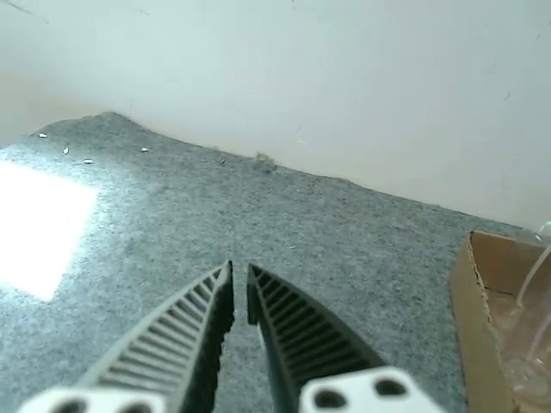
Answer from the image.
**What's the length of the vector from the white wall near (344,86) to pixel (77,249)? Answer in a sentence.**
The vector from the white wall near (344,86) to pixel (77,249) has a length of 34.9cm.

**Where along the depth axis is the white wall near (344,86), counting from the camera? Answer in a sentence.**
In camera coordinates, the white wall near (344,86) has a depth of 47.4cm.

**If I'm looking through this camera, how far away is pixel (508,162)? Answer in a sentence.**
The distance from the camera to pixel (508,162) comes out to 46.9cm.

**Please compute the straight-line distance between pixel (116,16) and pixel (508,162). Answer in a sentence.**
Pixel (508,162) lies at a distance from pixel (116,16) of about 53.8cm.

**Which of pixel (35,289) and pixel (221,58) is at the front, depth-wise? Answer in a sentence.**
Depth-wise, of pixel (35,289) and pixel (221,58), the nearer is pixel (35,289).

